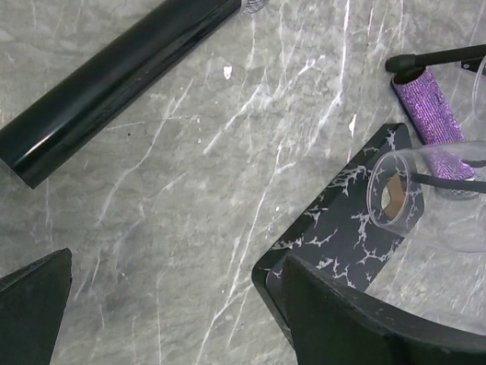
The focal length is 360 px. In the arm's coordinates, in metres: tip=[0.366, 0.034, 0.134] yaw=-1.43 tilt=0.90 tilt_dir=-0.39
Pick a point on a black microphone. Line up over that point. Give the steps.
Black microphone: at (39, 141)
Where the gripper would land: (89, 221)
Error right in the picture ≈ -0.037 m
Error up in the picture ≈ 0.052 m
Picture right, in the arm's axes = (cos(yaw), sin(yaw)) = (cos(-1.43), sin(-1.43)) = (0.140, -0.990)
Picture up, in the arm's axes = (-sin(yaw), cos(yaw)) = (0.990, 0.140)
Move = error right × picture right + error up × picture up = -0.037 × (0.140, -0.990) + 0.052 × (0.990, 0.140) = (0.046, 0.044) m
New position = tip + move = (0.366, 0.034) + (0.046, 0.044) = (0.412, 0.078) m
Distance to move = √(0.046² + 0.044²) = 0.064 m
Lined up before moving (within 0.02 m)? 0.064 ≥ 0.02, so no
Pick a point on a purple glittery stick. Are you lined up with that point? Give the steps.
Purple glittery stick: at (429, 111)
Where the gripper would land: (89, 221)
Error right in the picture ≈ 0.393 m
Error up in the picture ≈ 0.106 m
Picture right, in the arm's axes = (cos(yaw), sin(yaw)) = (cos(-1.43), sin(-1.43)) = (0.140, -0.990)
Picture up, in the arm's axes = (-sin(yaw), cos(yaw)) = (0.990, 0.140)
Move = error right × picture right + error up × picture up = 0.393 × (0.140, -0.990) + 0.106 × (0.990, 0.140) = (0.160, -0.374) m
New position = tip + move = (0.366, 0.034) + (0.160, -0.374) = (0.526, -0.340) m
Distance to move = √(0.160² + (-0.374)²) = 0.407 m
Lined up (within 0.02 m)? 0.407 ≥ 0.02, so no
